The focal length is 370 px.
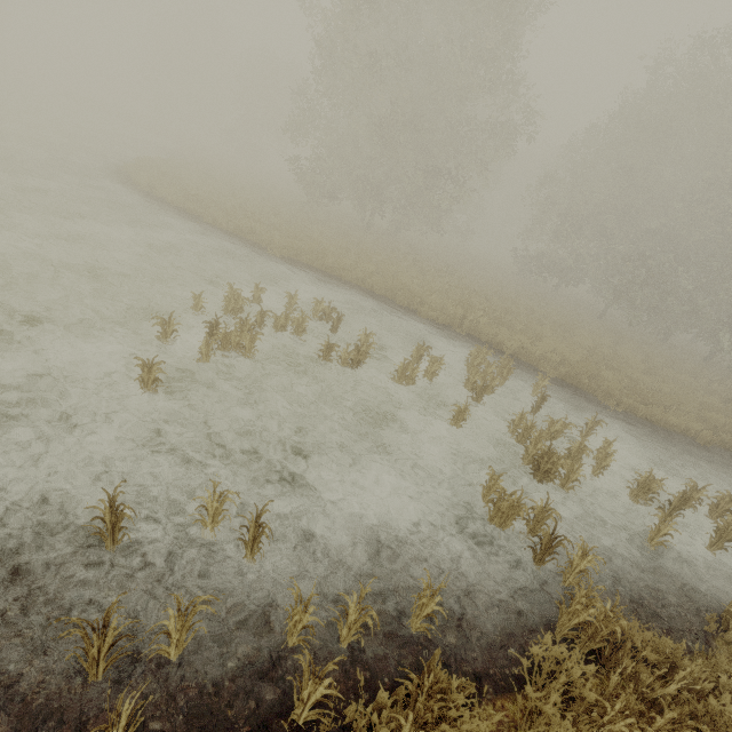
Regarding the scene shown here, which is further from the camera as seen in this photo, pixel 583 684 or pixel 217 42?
pixel 217 42

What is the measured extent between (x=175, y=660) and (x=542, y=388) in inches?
437

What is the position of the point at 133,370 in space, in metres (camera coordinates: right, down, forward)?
(-3.94, 0.07, 6.20)

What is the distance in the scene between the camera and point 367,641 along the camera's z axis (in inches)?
138

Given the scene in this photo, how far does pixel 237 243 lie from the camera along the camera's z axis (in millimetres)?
14312

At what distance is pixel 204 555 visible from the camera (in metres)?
3.79

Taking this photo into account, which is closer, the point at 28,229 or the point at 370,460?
the point at 370,460

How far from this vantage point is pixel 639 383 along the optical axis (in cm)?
1338

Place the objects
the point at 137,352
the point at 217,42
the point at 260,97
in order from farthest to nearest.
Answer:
1. the point at 217,42
2. the point at 260,97
3. the point at 137,352

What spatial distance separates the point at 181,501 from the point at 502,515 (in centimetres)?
428

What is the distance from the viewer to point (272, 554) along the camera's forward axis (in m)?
4.03

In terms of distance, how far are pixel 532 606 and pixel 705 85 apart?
2718 cm

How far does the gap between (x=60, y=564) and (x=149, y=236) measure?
11.5m

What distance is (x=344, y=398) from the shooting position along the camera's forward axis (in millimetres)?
7527

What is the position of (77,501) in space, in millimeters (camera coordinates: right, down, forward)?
(-3075, 1443, 3896)

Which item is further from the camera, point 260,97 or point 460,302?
point 260,97

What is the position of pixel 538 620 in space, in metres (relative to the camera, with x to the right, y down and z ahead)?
(2.02, 2.98, 4.29)

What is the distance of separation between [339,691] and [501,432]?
6294 millimetres

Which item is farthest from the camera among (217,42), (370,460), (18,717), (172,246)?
(217,42)

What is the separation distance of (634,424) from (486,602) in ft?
31.4

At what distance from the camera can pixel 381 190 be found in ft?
83.6

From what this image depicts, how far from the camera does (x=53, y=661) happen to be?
273cm
